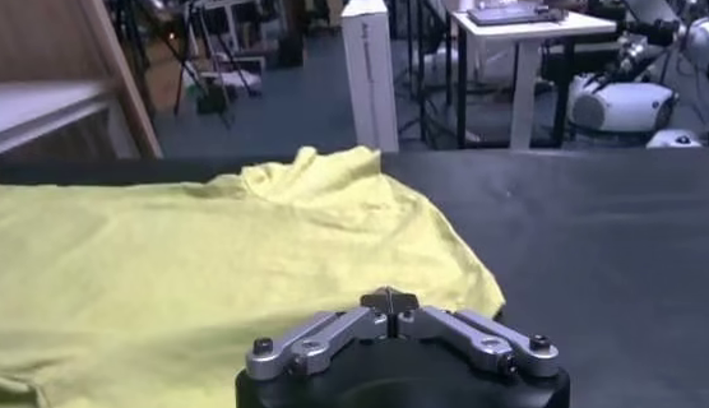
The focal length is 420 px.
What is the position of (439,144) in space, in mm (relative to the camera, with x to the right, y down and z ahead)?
(492, -343, 2413)

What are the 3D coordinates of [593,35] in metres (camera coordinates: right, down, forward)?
(1.839, -1.298, 3.133)

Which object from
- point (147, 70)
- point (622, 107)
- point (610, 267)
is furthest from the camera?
point (147, 70)

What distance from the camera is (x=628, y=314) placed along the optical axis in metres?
0.249

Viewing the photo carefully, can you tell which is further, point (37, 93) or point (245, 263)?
point (37, 93)

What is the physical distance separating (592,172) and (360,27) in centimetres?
76.8

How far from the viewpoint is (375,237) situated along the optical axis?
0.344 meters

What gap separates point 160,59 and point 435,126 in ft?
8.646

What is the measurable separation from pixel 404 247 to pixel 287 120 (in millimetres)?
3151

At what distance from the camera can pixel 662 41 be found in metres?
1.160

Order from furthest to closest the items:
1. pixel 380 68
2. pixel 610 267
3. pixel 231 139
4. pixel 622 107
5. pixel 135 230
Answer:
pixel 231 139 > pixel 622 107 > pixel 380 68 > pixel 135 230 > pixel 610 267

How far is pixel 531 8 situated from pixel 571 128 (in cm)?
130.5

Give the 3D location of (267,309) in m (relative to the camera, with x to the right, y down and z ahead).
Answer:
(-0.059, 0.071, 0.286)

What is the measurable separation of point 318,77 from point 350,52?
359.3cm

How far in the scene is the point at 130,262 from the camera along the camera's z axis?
0.353m

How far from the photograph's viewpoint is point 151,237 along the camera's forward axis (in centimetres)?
38.3

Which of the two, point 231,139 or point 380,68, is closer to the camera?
point 380,68

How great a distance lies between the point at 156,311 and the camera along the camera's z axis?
0.970ft

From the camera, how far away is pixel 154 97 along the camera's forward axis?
361.4 cm

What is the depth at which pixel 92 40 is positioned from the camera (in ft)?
4.470

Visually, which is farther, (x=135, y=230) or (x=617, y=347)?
(x=135, y=230)

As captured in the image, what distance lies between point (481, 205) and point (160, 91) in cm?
389.5

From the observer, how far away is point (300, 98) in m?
3.866
